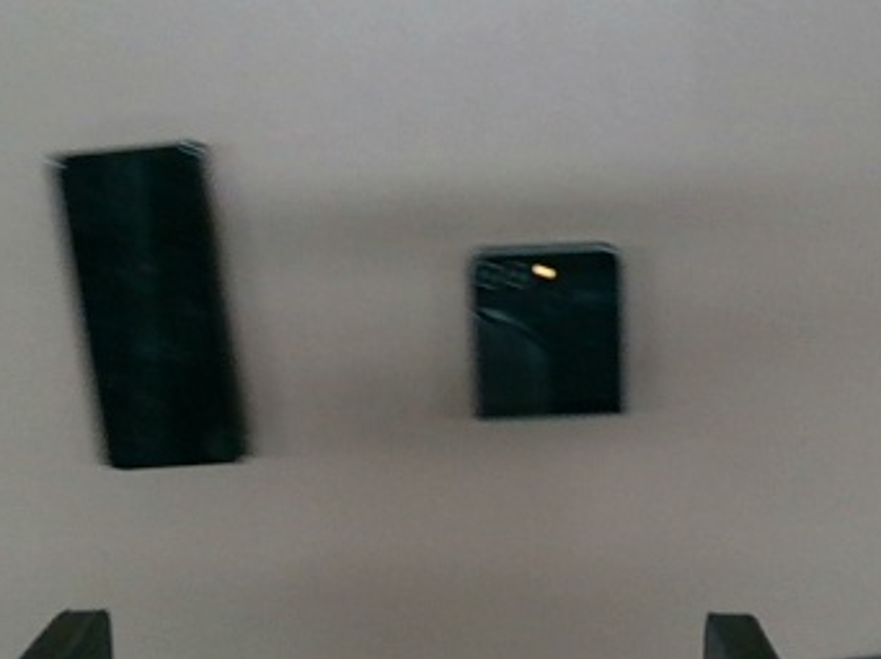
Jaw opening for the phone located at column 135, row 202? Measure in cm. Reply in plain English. In reality, the phone located at column 135, row 202 is 6.9 cm wide.
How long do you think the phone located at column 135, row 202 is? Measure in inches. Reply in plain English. The actual length of the phone located at column 135, row 202 is close to 6.2 in.
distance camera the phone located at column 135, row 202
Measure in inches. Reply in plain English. From the viewpoint of this photo, the phone located at column 135, row 202 is 18.4 in away.
